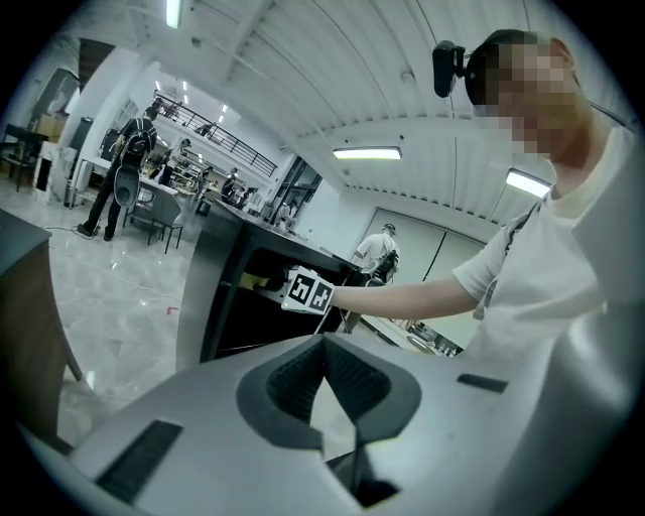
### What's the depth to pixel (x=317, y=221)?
465.5 cm, roughly.

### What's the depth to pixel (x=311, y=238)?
464.5 cm, roughly.

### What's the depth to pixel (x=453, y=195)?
212.1 cm, roughly.

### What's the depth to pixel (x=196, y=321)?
29.6 cm, roughly.

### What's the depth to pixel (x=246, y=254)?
23.9 cm, roughly.

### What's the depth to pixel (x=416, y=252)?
298.9 cm, roughly.

